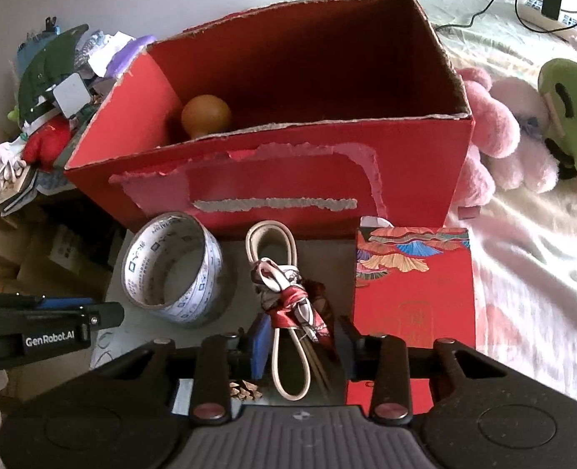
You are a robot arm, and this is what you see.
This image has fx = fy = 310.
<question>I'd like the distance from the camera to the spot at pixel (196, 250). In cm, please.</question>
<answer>around 25.8 cm</answer>
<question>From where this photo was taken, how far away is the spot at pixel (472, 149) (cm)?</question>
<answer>around 19.0 cm</answer>
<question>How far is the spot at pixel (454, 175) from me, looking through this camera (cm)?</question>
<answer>around 14.7 cm</answer>
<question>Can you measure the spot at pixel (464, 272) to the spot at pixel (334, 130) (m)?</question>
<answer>around 0.109 m</answer>
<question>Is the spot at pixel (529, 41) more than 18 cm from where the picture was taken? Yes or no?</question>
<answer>yes</answer>
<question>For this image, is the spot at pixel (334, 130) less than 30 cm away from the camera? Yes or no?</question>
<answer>yes</answer>
